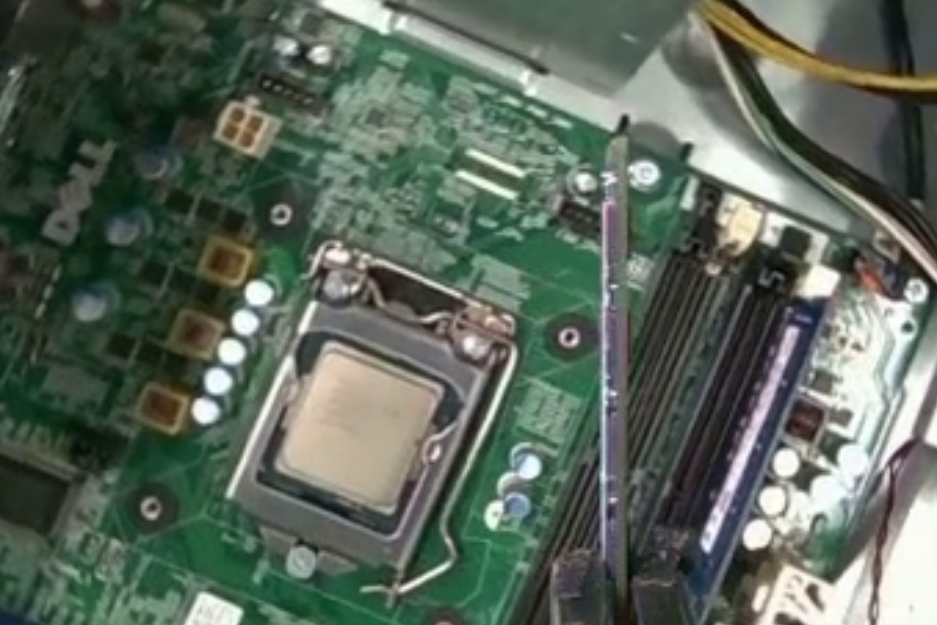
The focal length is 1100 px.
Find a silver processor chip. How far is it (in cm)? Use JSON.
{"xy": [363, 416], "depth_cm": 25.5}
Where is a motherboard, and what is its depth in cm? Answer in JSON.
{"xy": [214, 430], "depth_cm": 25.9}
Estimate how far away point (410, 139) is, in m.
0.27
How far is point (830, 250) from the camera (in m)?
0.27
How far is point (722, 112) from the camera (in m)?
0.28
